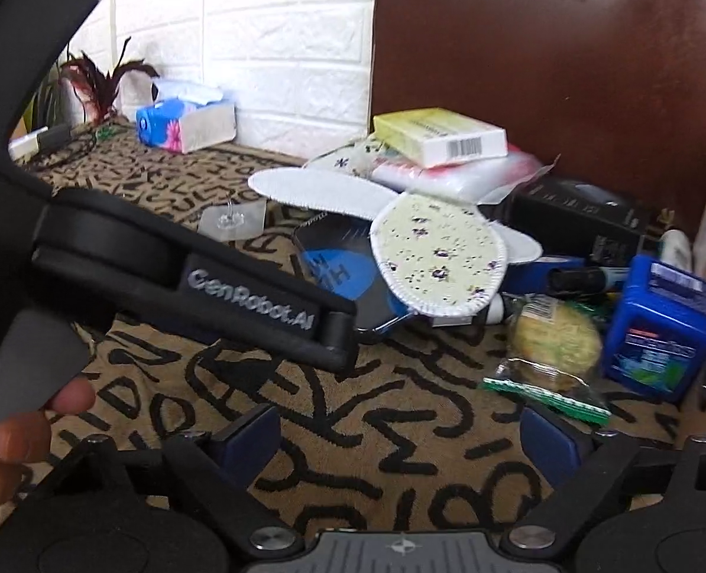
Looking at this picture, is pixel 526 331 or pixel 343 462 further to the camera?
pixel 526 331

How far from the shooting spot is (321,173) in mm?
329

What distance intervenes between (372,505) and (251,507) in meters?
0.102

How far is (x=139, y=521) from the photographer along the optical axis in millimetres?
56

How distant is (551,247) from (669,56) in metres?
0.192

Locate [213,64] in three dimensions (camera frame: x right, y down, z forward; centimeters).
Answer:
(-20.6, -31.7, 55.4)

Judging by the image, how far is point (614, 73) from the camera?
279mm

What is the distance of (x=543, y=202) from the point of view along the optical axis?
27.9 cm

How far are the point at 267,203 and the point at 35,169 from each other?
494mm

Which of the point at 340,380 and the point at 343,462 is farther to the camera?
the point at 340,380

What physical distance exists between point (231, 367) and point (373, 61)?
34.1 cm

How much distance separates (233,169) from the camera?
462 millimetres

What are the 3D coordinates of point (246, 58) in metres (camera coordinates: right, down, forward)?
(-0.147, -0.299, 0.515)

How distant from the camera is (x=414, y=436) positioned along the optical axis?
179 mm

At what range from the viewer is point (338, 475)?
0.164 metres

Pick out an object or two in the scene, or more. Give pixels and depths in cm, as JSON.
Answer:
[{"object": "wrapped cake", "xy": [557, 347], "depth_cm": 19.5}, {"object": "blue tub", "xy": [660, 323], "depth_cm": 16.8}]

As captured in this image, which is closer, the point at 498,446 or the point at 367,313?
the point at 498,446

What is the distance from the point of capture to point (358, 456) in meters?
0.171
